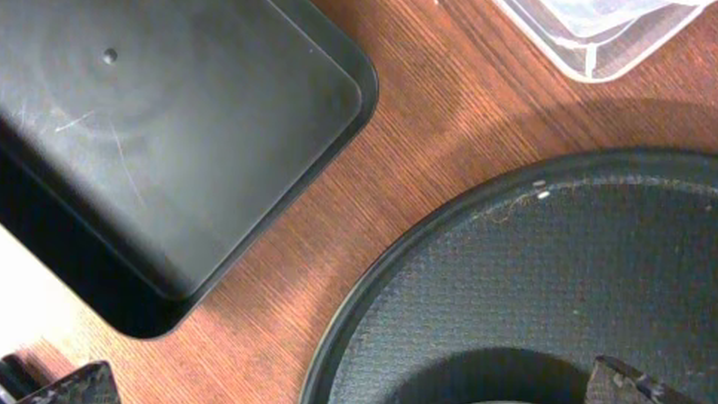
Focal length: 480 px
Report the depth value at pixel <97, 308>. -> Approx. 248 mm
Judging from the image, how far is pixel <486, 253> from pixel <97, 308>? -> Approx. 210 mm
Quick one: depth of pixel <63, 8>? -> Approx. 272 mm
